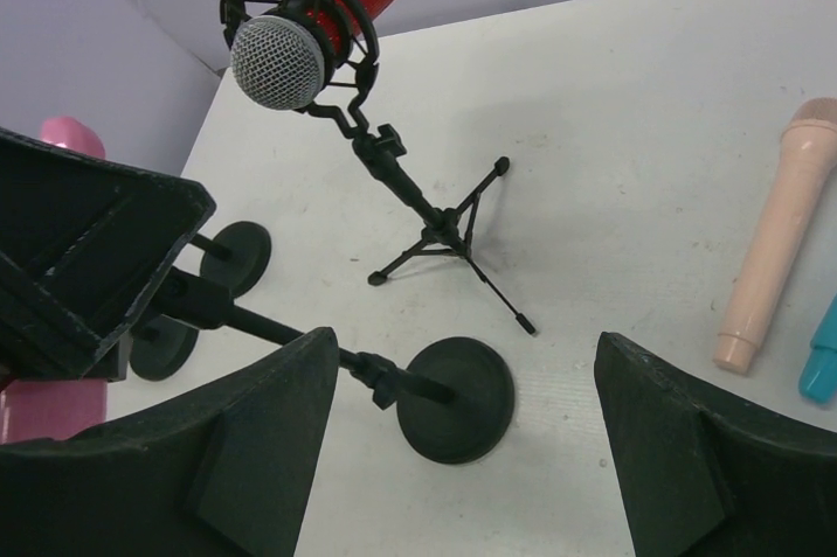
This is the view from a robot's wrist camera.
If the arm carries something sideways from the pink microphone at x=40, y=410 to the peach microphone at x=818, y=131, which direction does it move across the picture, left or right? right
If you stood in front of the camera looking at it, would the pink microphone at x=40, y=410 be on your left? no
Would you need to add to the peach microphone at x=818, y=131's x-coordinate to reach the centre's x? no
